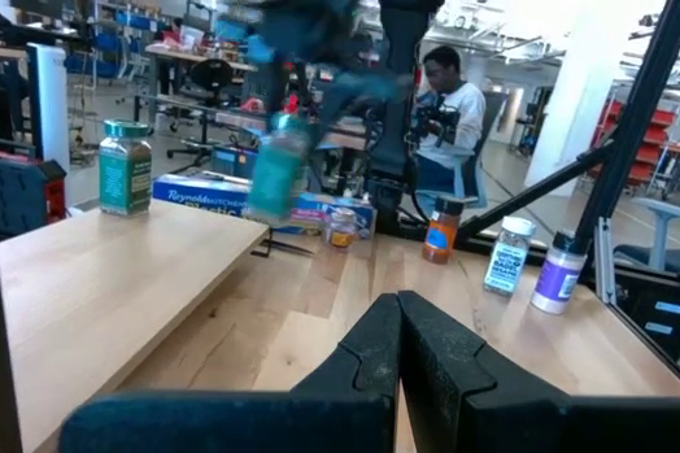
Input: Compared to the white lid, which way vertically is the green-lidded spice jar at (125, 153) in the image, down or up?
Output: up
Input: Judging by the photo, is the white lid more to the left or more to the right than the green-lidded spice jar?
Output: right
